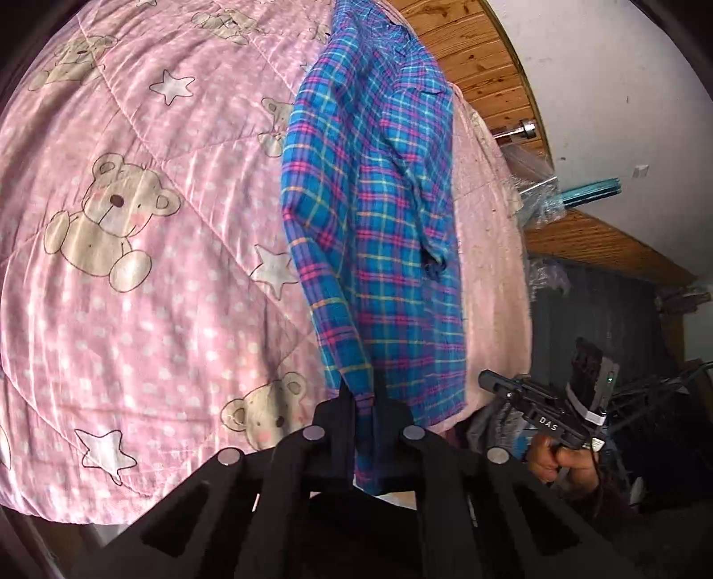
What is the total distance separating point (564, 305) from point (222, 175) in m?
2.323

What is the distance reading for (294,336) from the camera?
0.523 ft

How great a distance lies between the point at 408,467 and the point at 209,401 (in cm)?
10.2

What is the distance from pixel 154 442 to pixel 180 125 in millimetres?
172

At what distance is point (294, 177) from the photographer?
0.454 ft

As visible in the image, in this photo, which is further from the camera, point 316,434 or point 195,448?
point 195,448

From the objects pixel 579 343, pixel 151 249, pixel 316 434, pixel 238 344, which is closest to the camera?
pixel 316 434

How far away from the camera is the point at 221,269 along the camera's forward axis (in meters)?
0.129

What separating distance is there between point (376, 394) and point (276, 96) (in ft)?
0.703

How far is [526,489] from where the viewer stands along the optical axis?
0.165 feet

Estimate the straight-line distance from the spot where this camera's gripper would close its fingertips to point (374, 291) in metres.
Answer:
0.081

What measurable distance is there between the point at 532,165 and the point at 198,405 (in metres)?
1.217

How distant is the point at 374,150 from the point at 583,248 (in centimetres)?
213.7

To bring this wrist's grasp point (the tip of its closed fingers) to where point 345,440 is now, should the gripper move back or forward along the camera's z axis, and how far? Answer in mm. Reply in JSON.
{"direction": "back", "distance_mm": 51}

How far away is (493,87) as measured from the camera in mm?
550

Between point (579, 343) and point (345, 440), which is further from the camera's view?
point (579, 343)

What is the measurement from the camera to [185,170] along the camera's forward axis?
0.375ft

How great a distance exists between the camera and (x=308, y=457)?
0.072 metres

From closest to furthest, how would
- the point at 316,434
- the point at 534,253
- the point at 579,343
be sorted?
the point at 316,434
the point at 579,343
the point at 534,253

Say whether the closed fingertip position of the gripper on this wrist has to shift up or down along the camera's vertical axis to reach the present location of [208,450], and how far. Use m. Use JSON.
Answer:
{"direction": "down", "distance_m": 0.041}

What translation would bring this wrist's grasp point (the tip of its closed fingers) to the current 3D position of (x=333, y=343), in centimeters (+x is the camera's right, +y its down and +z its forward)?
(-1.0, -1.8, -1.8)

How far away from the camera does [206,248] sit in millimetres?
124

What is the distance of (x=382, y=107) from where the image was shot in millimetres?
235

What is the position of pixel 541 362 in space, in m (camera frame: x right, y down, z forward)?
(1.376, 0.439, 1.679)

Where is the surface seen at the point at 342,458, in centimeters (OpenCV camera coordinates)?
(-0.5, 4.6, 7.3)

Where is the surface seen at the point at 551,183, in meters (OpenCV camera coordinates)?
(0.825, -0.515, 0.867)
